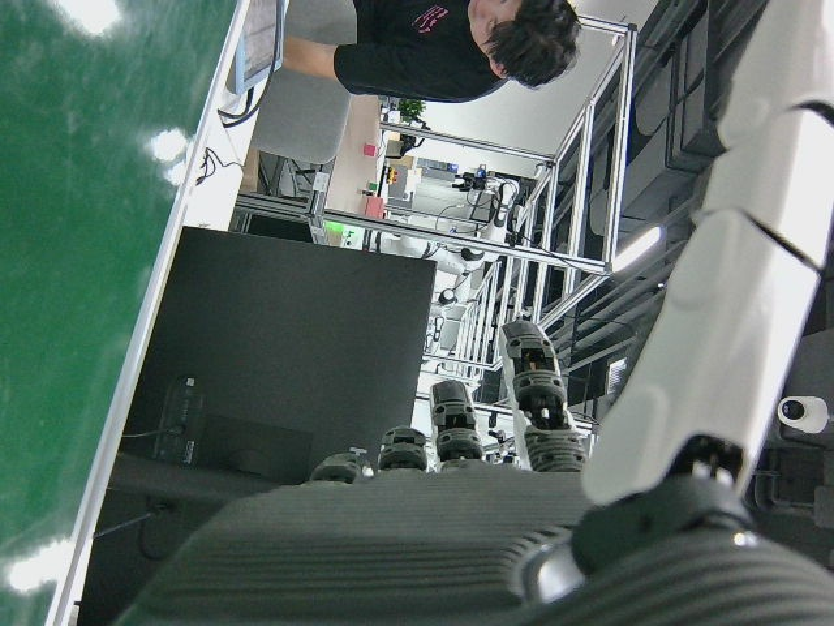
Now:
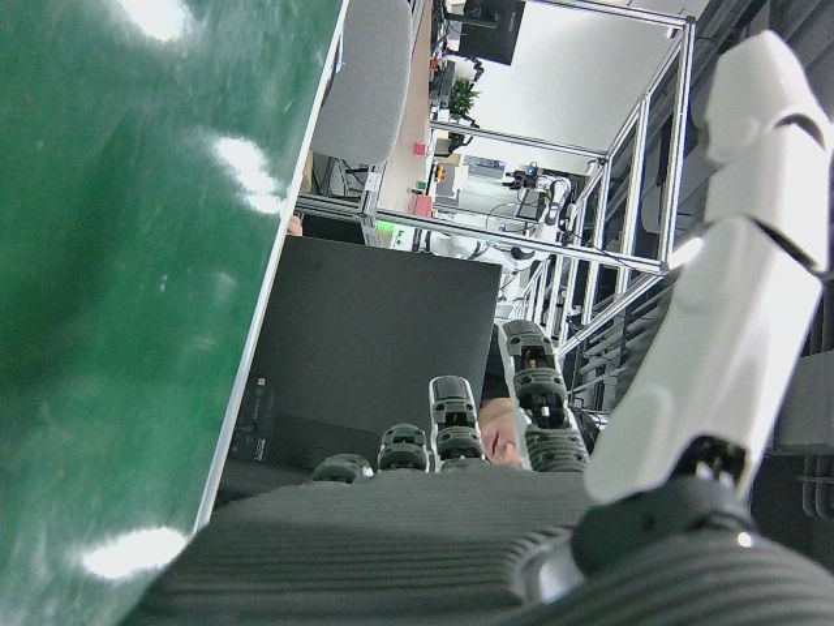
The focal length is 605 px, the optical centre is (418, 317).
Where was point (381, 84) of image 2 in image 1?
[326, 81]
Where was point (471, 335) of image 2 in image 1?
[408, 332]
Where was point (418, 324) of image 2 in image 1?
[355, 320]
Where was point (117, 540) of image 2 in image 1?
out of view
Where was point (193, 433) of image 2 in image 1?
[71, 428]
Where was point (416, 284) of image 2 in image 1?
[352, 281]
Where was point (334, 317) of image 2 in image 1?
[268, 314]
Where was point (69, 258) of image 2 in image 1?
out of view
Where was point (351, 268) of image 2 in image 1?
[285, 263]
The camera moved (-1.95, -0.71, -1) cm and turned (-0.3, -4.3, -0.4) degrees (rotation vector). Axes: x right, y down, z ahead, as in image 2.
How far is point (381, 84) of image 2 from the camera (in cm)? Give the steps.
Same point in image 1: (326, 81)
Lens distortion: small
Corrected for the turn = (326, 81) rotated by (0.3, 4.3, 0.4) degrees = (374, 79)
Shift in x = 374 - 381 = -7 px, too small to triangulate
Depth by eye ≈ 166.8 cm
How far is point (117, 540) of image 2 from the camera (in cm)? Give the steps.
Same point in image 1: out of view, so can't triangulate
Depth by eye ≈ 18.2 cm
